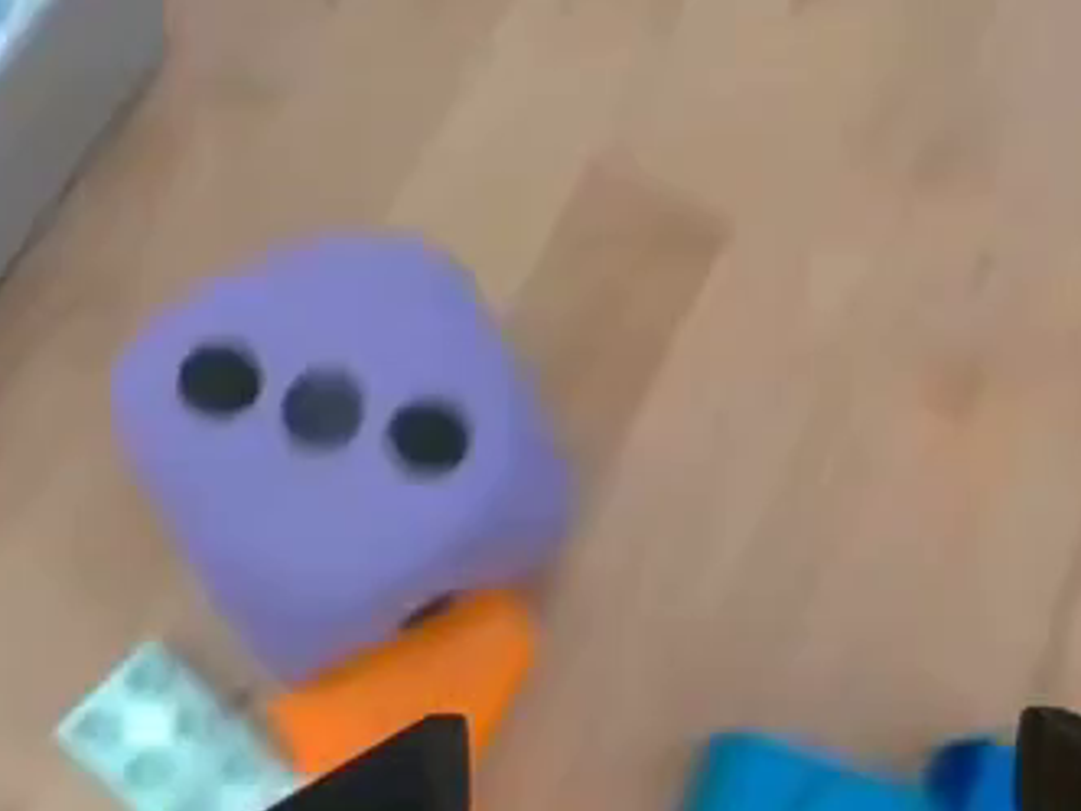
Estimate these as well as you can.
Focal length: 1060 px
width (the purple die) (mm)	77
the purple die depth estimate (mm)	213
